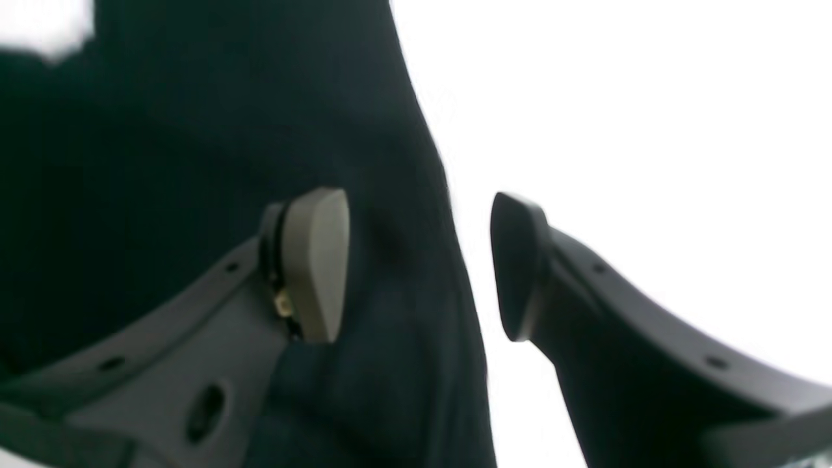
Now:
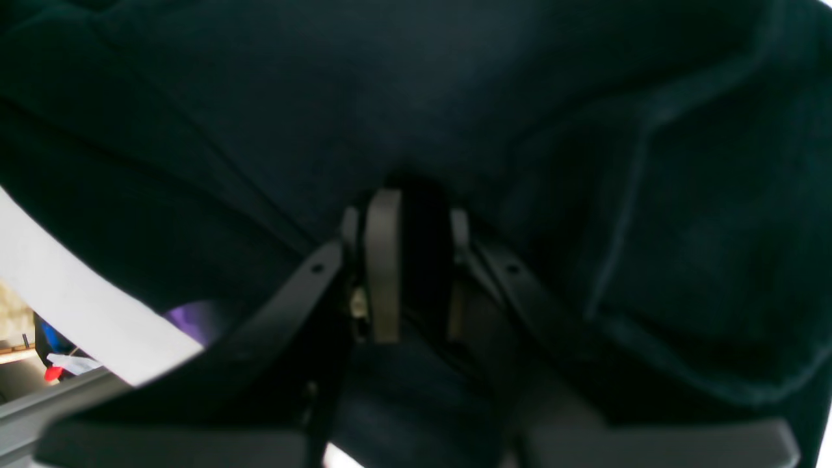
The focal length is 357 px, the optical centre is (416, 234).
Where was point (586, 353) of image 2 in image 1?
on the gripper
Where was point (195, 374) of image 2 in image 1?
on the gripper
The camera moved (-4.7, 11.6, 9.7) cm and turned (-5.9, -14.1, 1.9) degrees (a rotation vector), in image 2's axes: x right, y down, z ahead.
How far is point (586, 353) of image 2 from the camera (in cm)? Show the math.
In image 1: it moves with the camera, so can't triangulate
Depth by eye ≈ 5.9 cm
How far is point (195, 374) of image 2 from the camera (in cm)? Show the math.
In image 1: it moves with the camera, so can't triangulate
Depth by eye ≈ 5.5 cm
